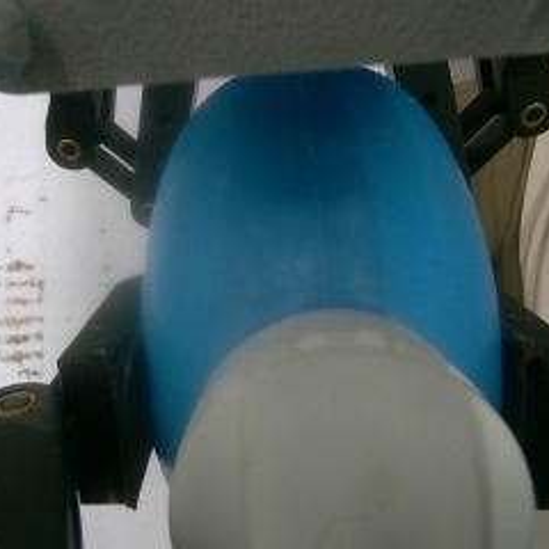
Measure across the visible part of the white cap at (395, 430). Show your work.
Physical size ≈ 3.5 cm
Opposite edges: (188, 430), (508, 430)
Apparent size = 508 - 188 = 320 px
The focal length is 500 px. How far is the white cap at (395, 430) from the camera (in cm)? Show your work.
Distance from the camera = focal length * physical size / apparent size = 500 * 3.5 / 320 = 5.5 cm
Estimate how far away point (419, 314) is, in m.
0.067
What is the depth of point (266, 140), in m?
0.073
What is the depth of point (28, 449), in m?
0.061
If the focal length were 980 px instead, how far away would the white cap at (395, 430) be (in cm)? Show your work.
Distance from the camera = focal length * physical size / apparent size = 980 * 3.5 / 320 = 10.7 cm
